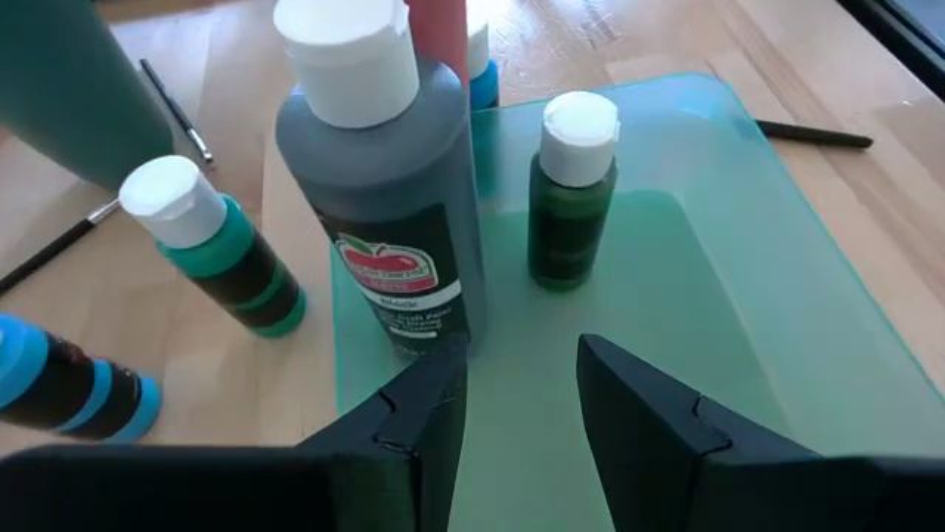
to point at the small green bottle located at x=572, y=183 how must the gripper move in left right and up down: 1.0 inches to the right and 1.0 inches up, roughly.
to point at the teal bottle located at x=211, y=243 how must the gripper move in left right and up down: 4.3 inches to the left and 0.2 inches up, roughly.
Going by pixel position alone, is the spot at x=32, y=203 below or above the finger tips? The spot at x=32, y=203 appears above the finger tips in the picture.
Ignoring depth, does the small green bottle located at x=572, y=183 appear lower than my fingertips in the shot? No.
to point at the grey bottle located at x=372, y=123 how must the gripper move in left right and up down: 1.3 inches to the left and 2.0 inches up, roughly.
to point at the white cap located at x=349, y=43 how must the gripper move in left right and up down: 1.4 inches to the left and 2.6 inches up, roughly.
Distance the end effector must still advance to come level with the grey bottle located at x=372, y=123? Approximately 0.7 inches.
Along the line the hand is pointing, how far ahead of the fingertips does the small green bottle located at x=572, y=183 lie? 3.2 inches along the approach axis.
